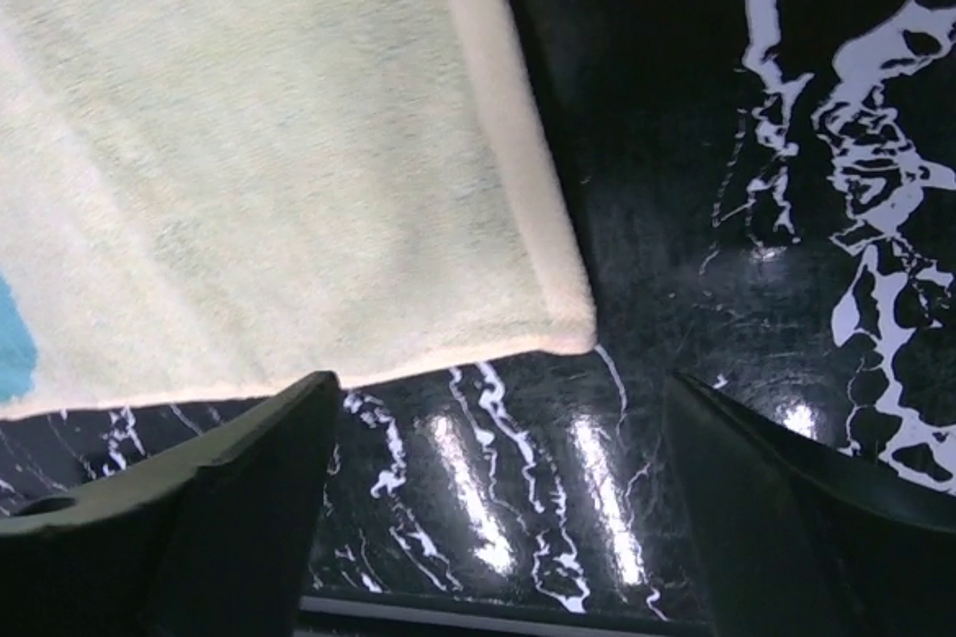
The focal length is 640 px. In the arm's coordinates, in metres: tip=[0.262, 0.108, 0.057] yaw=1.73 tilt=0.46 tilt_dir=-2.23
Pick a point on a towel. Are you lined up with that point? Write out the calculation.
Towel: at (265, 167)
Where the gripper would land: (553, 288)
Error right in the picture ≈ -0.094 m
Error up in the picture ≈ 0.028 m
Picture right, in the arm's axes = (cos(yaw), sin(yaw)) = (cos(1.73), sin(1.73)) = (-0.159, 0.987)
Picture up, in the arm's axes = (-sin(yaw), cos(yaw)) = (-0.987, -0.159)
Move = error right · picture right + error up · picture up = -0.094 · (-0.159, 0.987) + 0.028 · (-0.987, -0.159) = (-0.013, -0.097) m
New position = tip + move = (0.262, 0.108) + (-0.013, -0.097) = (0.249, 0.011) m
Length of the move = √((-0.013)² + (-0.097)²) = 0.098 m
Lined up (within 0.02 m)? 0.098 ≥ 0.02, so no
